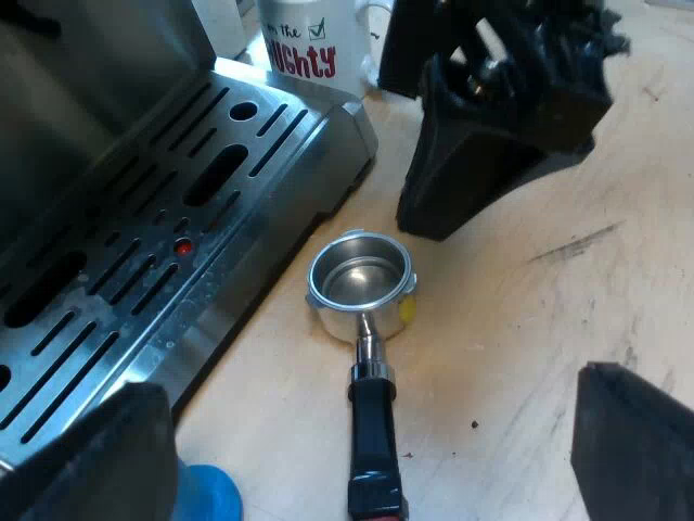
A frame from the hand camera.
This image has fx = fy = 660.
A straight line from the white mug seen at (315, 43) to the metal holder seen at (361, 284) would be 19.1 centimetres long.
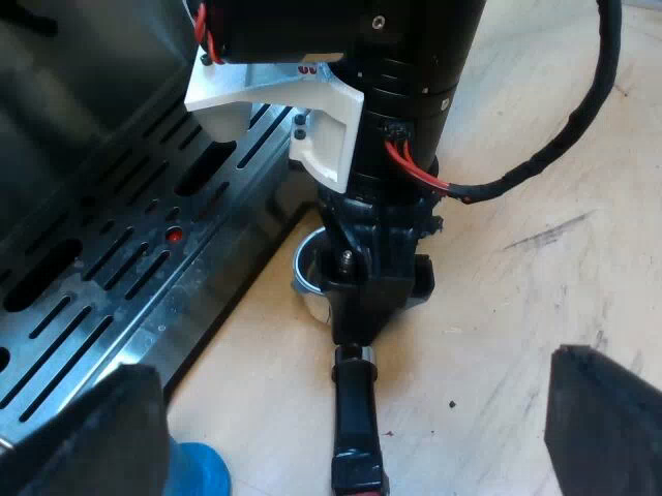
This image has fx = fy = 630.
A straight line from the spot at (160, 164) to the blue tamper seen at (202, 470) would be 19.8 centimetres long.
